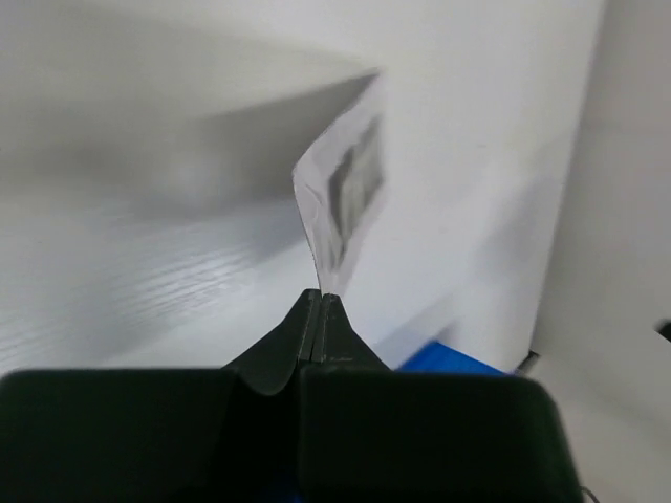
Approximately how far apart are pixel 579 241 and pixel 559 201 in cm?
14.0

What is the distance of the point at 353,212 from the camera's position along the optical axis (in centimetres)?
25.5

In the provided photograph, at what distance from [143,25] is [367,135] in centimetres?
13.5

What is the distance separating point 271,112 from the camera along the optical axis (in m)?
0.200

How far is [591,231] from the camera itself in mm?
664

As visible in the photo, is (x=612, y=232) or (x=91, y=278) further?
(x=612, y=232)

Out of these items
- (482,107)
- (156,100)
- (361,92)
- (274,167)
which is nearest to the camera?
(156,100)

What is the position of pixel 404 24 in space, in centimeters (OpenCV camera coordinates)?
(4.2, -14.0, 24.9)

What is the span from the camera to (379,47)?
239 millimetres

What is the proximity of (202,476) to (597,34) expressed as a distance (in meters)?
0.631

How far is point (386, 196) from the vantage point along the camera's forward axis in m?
0.285

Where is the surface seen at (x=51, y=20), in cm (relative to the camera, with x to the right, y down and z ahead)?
(-9.1, -7.5, 13.1)

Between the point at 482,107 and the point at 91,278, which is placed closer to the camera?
the point at 91,278

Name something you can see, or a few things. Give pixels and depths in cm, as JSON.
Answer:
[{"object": "palette", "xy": [346, 199], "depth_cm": 24.5}]

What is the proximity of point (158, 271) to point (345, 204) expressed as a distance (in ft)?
0.367

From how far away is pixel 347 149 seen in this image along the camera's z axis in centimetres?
23.6

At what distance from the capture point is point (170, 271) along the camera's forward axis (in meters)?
0.187

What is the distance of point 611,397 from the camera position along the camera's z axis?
72.9cm
